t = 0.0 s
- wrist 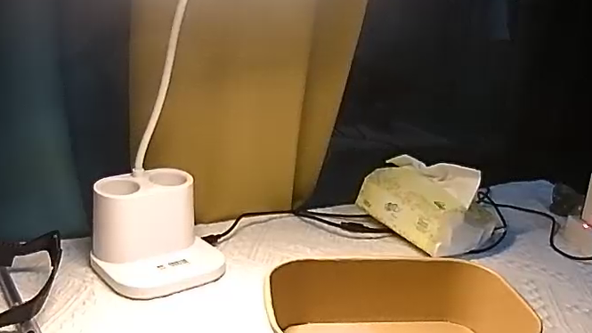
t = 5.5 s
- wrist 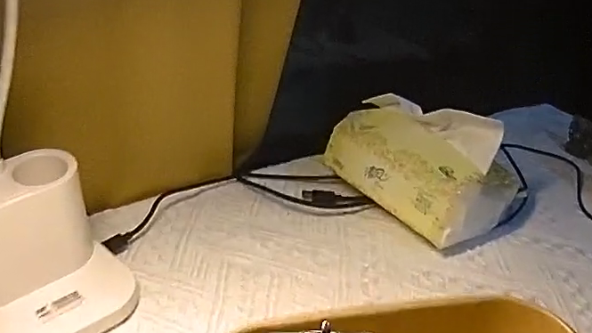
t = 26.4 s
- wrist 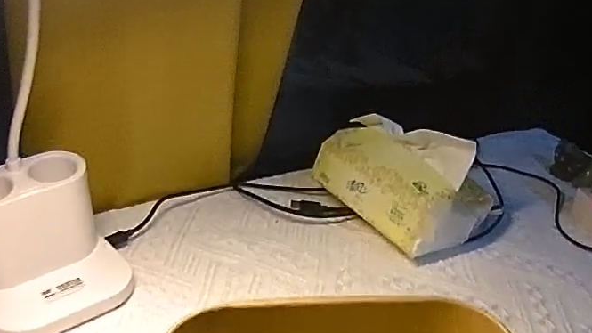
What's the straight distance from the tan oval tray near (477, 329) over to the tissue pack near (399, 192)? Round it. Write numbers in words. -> Fourteen centimetres.
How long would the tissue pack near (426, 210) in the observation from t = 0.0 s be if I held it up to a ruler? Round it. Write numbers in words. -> Thirteen centimetres.
